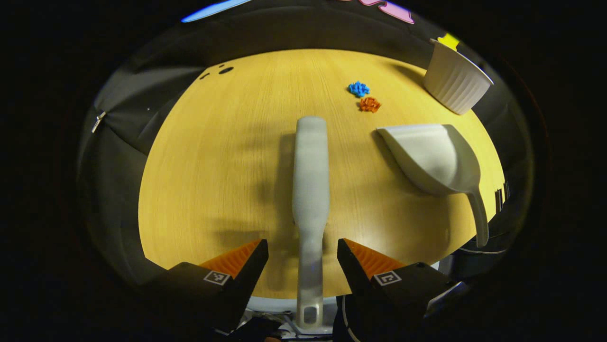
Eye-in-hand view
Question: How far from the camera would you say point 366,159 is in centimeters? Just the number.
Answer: 20.2

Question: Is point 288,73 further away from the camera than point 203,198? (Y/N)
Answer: Y

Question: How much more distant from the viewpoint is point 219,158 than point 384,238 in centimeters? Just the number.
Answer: 5.3

